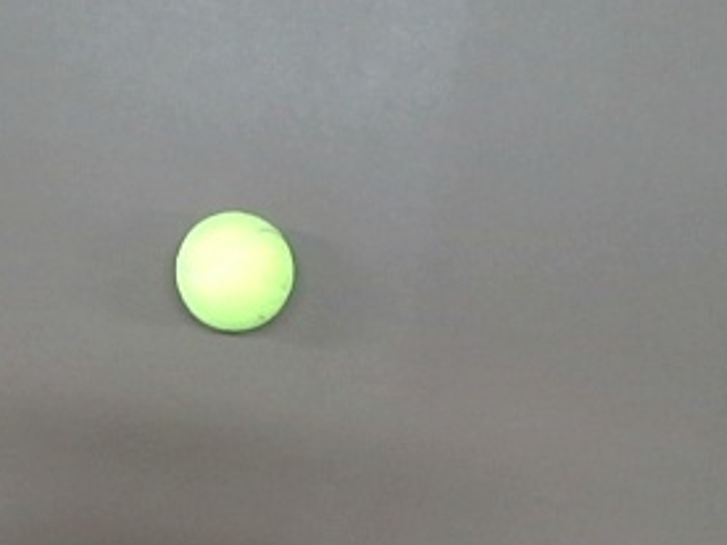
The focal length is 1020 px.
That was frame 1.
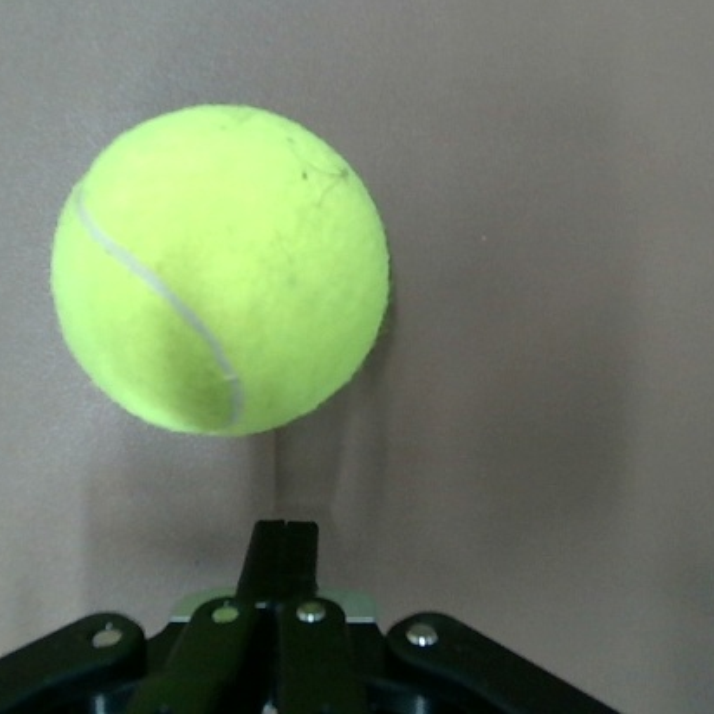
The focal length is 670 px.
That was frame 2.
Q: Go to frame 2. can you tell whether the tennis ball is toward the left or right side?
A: left
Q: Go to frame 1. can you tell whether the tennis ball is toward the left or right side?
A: left
